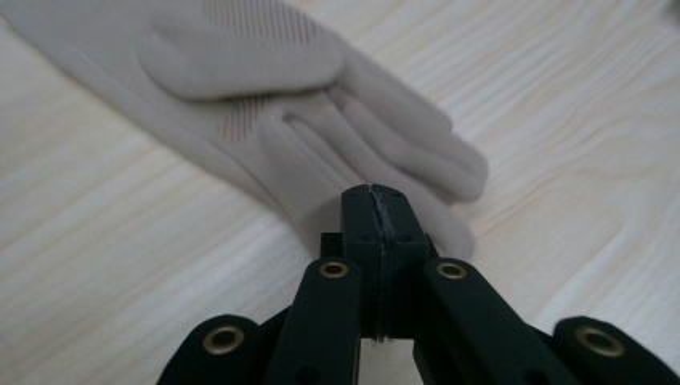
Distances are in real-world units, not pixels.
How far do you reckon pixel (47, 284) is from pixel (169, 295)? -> 4.6cm
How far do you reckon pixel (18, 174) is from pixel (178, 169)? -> 6.9cm
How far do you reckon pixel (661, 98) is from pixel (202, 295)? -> 20.4cm
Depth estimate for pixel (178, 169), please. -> 14.2cm
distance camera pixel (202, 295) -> 12.1cm
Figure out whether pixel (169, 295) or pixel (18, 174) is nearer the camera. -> pixel (169, 295)
